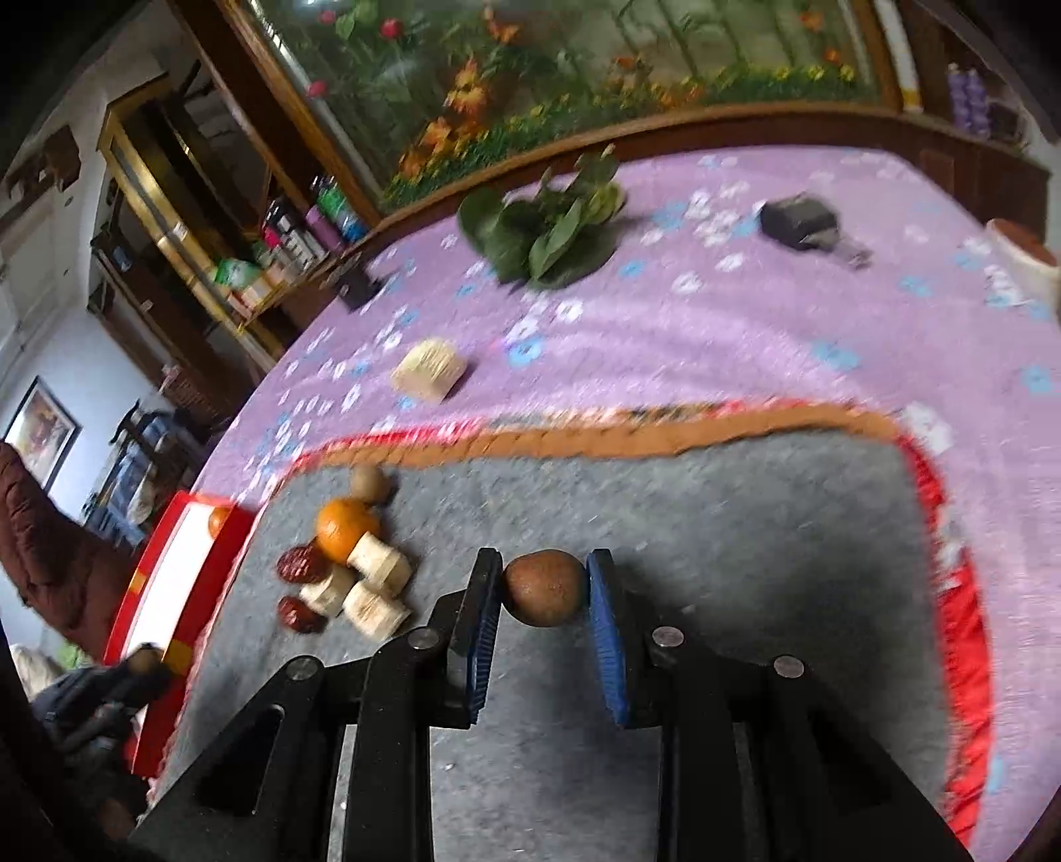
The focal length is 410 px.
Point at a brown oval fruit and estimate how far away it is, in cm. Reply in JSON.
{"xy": [546, 587], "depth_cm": 11.0}
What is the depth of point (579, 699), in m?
0.112
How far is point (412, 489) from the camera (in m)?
0.200
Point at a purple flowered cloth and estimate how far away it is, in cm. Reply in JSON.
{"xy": [730, 332], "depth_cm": 18.3}
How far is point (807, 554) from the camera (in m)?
0.106
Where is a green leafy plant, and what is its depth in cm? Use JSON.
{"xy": [551, 233], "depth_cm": 27.4}
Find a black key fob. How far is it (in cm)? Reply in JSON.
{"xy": [800, 223], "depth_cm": 19.1}
